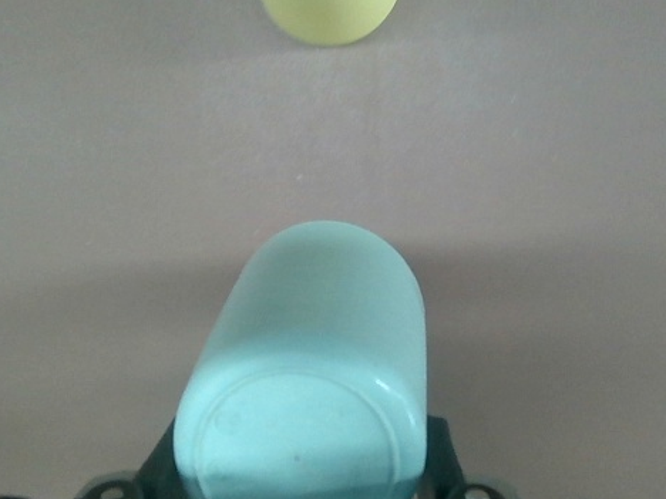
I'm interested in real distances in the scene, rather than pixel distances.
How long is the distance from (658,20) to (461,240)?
14.9cm

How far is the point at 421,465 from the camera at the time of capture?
12.2cm

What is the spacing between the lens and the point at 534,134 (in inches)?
11.08

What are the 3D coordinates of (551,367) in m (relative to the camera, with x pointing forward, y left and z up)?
(0.298, -0.120, -0.065)

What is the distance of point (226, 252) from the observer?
0.302 metres

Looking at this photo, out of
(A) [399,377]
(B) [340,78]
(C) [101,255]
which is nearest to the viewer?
(A) [399,377]

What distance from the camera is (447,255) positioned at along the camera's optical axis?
0.962 feet

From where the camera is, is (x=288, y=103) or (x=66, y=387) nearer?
(x=288, y=103)

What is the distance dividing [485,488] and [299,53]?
0.234 metres

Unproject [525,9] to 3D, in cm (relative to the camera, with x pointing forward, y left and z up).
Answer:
(27.4, -9.8, 12.2)

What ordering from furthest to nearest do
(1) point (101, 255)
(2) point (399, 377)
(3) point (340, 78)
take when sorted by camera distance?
(1) point (101, 255)
(3) point (340, 78)
(2) point (399, 377)

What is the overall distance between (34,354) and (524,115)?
0.301 m

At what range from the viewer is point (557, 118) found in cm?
28.0

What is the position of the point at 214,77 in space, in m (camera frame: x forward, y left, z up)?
(0.290, 0.062, 0.090)

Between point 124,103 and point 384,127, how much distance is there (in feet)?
0.456

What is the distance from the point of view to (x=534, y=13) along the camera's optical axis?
274 millimetres

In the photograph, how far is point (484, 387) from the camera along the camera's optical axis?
302mm

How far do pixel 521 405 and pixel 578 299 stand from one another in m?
0.067

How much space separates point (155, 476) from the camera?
124 millimetres

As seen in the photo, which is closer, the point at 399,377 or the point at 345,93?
the point at 399,377

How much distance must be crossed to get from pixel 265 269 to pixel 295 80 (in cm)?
15.4

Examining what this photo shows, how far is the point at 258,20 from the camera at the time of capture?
284 millimetres
